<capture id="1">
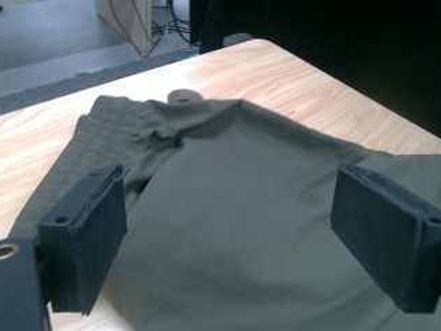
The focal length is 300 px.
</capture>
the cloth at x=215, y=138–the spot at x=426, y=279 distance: 0.240 m.
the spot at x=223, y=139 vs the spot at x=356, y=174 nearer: The spot at x=356, y=174.
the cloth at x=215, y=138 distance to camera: 0.301 m.
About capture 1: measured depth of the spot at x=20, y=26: 1.581 m.
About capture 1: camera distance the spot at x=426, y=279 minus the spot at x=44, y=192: -0.142 m.
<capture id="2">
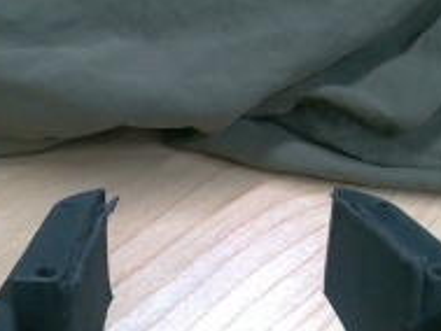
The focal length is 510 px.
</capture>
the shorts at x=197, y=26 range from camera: 0.205 m.
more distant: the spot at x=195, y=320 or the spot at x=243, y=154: The spot at x=243, y=154.
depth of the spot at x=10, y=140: 0.195 m.
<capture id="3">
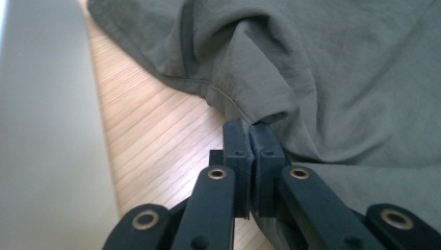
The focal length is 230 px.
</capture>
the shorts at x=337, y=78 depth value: 0.143 m.
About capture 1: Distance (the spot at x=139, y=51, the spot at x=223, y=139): 1.503 m.
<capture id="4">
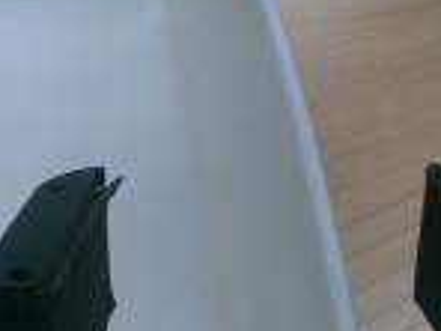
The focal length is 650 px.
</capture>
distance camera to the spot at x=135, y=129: 0.241 m.
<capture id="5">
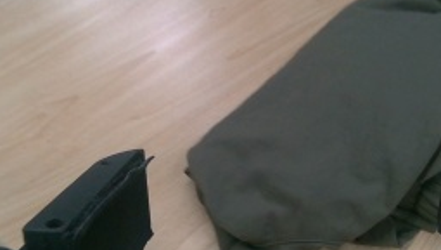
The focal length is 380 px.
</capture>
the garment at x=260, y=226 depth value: 0.180 m.
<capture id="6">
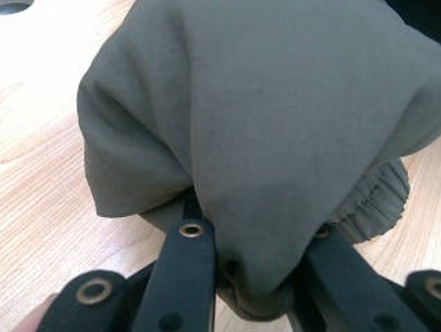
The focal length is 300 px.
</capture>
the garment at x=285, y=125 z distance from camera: 0.069 m.
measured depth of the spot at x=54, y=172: 0.192 m.
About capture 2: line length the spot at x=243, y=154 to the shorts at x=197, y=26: 0.055 m.
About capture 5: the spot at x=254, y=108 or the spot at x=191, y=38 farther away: The spot at x=191, y=38.
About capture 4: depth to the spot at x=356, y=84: 0.259 m.
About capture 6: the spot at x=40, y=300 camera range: 0.152 m.
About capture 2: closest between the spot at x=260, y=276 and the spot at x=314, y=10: The spot at x=260, y=276.
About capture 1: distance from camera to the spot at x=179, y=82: 0.424 m.
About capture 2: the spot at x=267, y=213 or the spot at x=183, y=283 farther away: The spot at x=267, y=213.
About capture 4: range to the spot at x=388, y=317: 0.195 m.
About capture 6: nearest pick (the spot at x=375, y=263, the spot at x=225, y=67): The spot at x=225, y=67.
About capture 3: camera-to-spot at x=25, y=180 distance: 0.146 m.
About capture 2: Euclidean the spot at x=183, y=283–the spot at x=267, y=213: 0.047 m.
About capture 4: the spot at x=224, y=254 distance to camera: 0.201 m.
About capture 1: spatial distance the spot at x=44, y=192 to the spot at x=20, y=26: 1.867 m.
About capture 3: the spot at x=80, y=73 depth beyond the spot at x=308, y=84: 0.062 m.
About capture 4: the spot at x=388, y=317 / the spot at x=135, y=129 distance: 0.111 m.
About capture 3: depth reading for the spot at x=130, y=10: 0.177 m.
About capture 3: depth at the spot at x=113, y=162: 0.150 m.
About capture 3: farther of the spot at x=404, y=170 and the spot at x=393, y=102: The spot at x=393, y=102.
